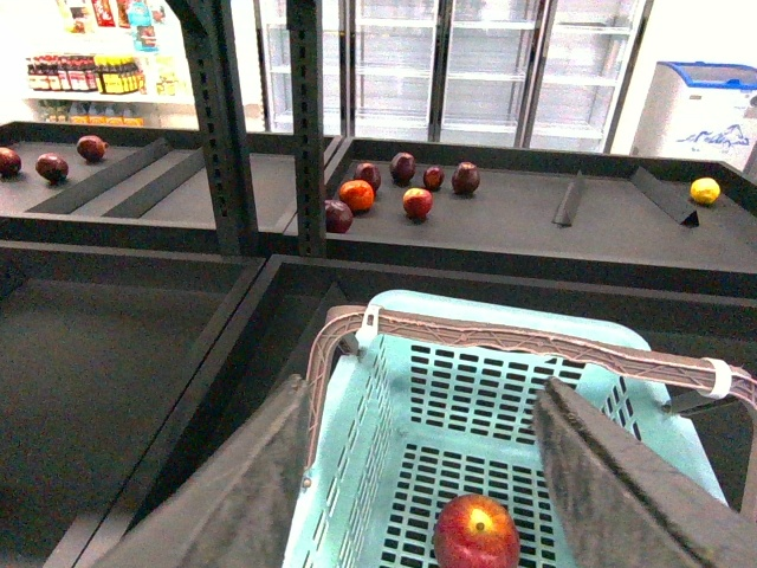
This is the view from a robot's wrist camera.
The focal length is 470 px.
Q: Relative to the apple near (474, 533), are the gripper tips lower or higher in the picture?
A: Higher.
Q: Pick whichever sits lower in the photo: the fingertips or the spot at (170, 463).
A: The spot at (170, 463).
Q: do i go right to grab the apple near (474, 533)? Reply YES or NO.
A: YES.
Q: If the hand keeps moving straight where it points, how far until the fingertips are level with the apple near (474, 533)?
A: 177 mm forward.
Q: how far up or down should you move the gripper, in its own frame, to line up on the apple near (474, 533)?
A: 328 mm down.
